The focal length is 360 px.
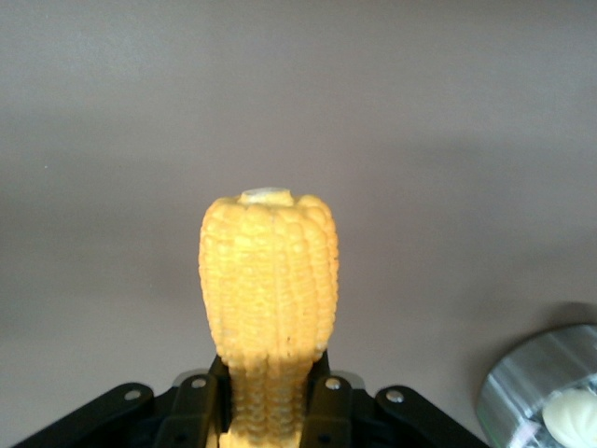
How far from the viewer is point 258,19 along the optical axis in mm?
339

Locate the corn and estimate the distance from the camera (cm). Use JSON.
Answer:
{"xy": [268, 270], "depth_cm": 11.0}

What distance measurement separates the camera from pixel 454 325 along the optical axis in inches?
17.88

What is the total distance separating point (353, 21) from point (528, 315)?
40.2 cm

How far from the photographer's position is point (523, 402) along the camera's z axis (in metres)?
0.41

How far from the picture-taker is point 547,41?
0.34 metres

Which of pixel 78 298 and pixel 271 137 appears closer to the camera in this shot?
pixel 271 137

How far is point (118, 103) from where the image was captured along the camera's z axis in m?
0.37

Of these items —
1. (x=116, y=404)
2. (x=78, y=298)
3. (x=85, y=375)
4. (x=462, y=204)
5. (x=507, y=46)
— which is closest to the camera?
(x=116, y=404)

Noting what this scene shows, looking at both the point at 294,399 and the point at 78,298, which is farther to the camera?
the point at 78,298

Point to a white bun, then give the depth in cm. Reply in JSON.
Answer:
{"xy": [570, 410], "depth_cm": 45.6}

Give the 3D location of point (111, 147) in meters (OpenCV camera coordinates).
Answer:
(-0.202, -0.083, 0.382)

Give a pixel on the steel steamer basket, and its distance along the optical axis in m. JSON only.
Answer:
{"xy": [522, 386], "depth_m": 0.418}

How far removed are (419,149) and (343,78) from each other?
10.7 cm

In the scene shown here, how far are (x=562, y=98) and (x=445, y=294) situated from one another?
242 millimetres

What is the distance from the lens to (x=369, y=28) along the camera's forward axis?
0.34 metres

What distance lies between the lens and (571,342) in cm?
42.3

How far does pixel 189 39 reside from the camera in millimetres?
345

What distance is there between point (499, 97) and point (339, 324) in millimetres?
310

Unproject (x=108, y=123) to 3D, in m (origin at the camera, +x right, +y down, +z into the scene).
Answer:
(-0.200, -0.106, 0.373)
